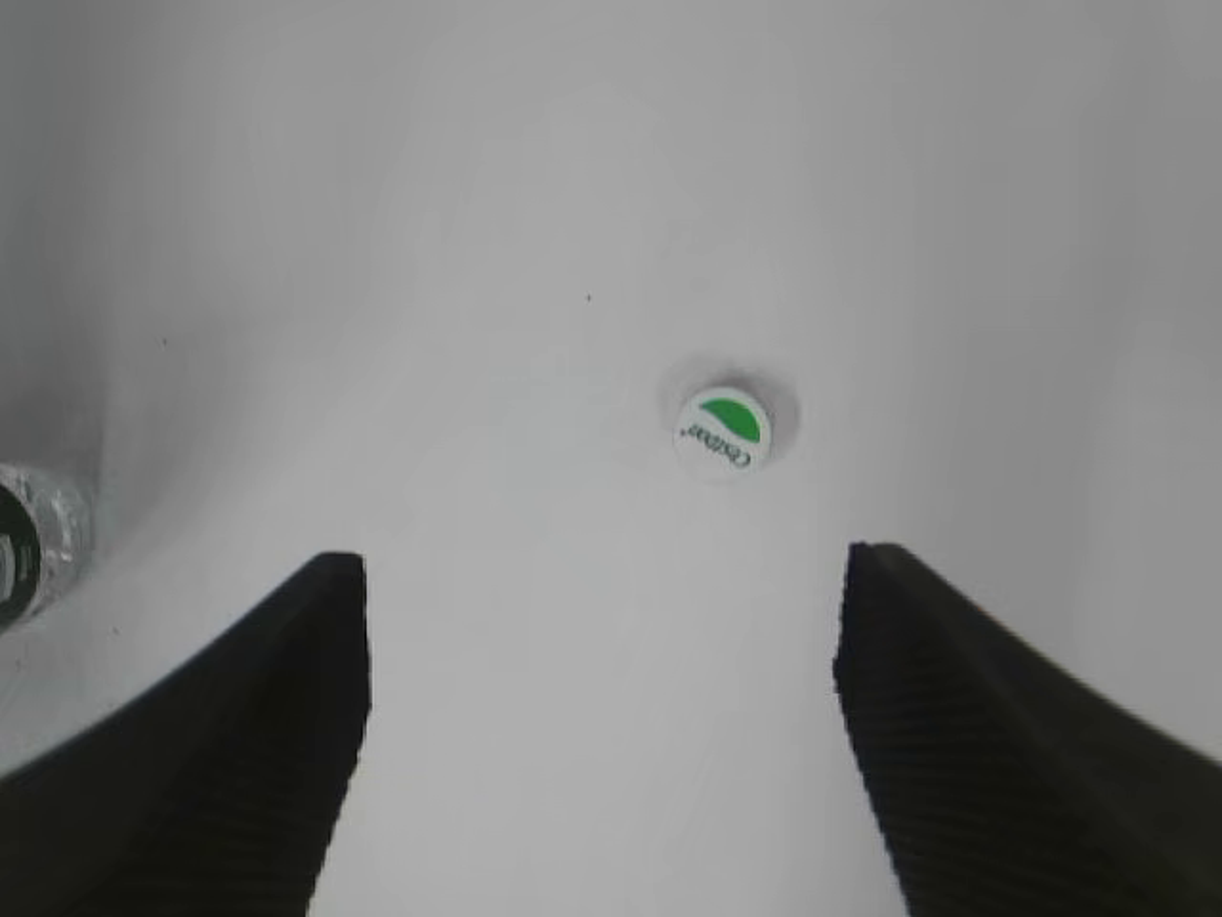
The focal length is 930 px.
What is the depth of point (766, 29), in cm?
29.0
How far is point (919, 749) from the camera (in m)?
0.096
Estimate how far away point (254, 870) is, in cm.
8.6
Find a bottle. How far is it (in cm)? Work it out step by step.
Position in the image: (44, 507)
Edges: (46, 472), (46, 606)
Size in pixels = 606 − 472 = 134 px
Physical size ≈ 4.7 cm
Depth = focal length × physical size / size in pixels = 930 × 4.7 / 134 = 32.6 cm
